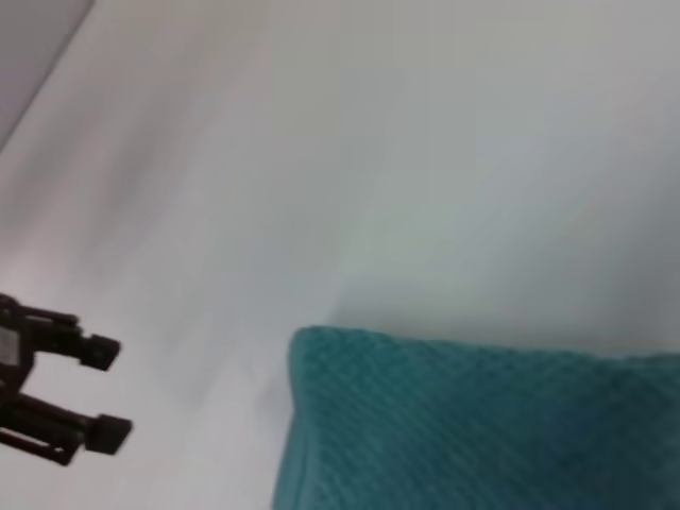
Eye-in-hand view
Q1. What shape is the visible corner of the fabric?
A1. It is a rounded corner.

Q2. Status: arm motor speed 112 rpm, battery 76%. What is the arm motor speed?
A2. 112 rpm

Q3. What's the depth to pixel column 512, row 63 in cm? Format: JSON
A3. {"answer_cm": 32.6}

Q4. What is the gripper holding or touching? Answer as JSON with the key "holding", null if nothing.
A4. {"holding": null}

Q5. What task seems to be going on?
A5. The robot seems to be handling a piece of cloth on a white surface.

